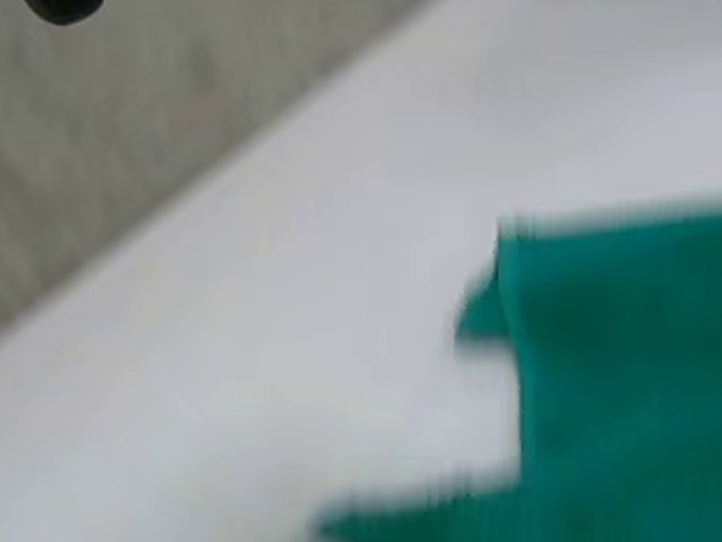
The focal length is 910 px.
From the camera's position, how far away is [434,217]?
461mm

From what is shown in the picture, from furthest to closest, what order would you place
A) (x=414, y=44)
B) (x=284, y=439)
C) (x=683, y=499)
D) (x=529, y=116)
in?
1. (x=414, y=44)
2. (x=529, y=116)
3. (x=284, y=439)
4. (x=683, y=499)

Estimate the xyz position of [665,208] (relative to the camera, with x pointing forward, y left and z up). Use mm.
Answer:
(373, -127, 26)

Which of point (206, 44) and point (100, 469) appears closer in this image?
point (100, 469)

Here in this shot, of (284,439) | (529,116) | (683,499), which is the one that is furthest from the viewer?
(529,116)

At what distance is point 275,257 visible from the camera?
0.511 meters

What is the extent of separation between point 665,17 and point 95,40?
0.385m

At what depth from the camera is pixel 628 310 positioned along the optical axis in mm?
328

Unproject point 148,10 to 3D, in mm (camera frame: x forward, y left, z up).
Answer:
(654, 155, 191)

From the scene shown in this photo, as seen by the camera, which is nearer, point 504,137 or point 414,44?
point 504,137

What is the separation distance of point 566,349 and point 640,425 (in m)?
0.050

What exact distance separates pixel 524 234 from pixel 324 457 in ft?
0.425

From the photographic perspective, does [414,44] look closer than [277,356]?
No

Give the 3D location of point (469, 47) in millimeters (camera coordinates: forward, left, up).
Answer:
(653, -80, 165)

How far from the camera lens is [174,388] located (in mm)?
444

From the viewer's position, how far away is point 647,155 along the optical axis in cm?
41.3

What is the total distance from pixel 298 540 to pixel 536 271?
13.8 centimetres

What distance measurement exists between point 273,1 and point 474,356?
457 mm

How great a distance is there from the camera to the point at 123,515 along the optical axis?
1.242 feet

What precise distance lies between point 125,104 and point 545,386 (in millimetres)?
439

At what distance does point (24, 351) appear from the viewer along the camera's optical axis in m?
0.576

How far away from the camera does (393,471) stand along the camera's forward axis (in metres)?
0.321

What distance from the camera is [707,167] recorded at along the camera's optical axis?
38.2 cm
